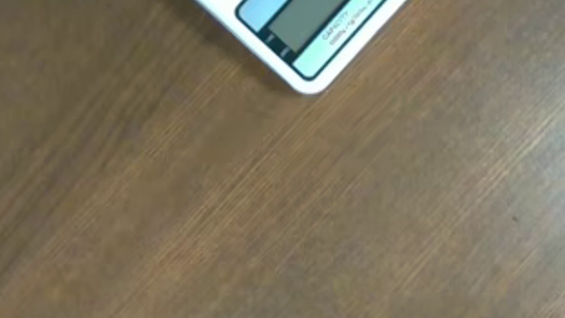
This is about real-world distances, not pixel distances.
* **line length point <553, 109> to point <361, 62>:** 10.8 cm.
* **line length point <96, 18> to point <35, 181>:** 9.8 cm.
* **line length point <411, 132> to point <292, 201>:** 7.5 cm.
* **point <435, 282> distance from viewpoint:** 31.9 cm.
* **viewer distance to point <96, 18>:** 33.2 cm.
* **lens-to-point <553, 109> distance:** 32.2 cm.
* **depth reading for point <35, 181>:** 32.8 cm.
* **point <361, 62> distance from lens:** 32.6 cm.
